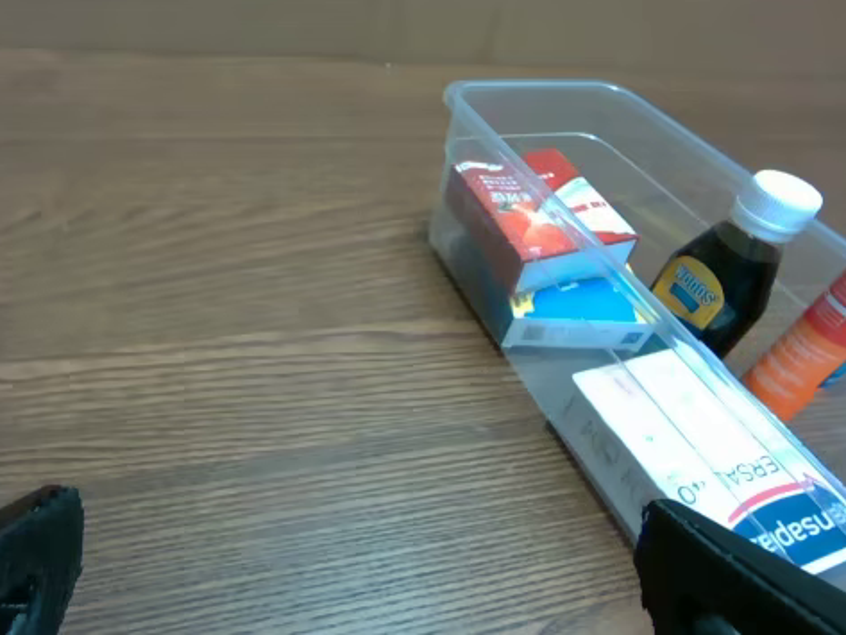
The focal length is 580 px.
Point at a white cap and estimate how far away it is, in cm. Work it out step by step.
Location: (778, 199)
Endpoints: (758, 236), (793, 178)
Size in the image = √((793 - 758)² + (236 - 178)²) = 68 px
True size ≈ 3.0 cm
Distance from the camera = focal length · true size / size in the image = 580 · 3.0 / 68 = 25.6 cm
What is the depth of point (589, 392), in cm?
26.1
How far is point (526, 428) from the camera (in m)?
0.29
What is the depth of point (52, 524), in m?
0.09
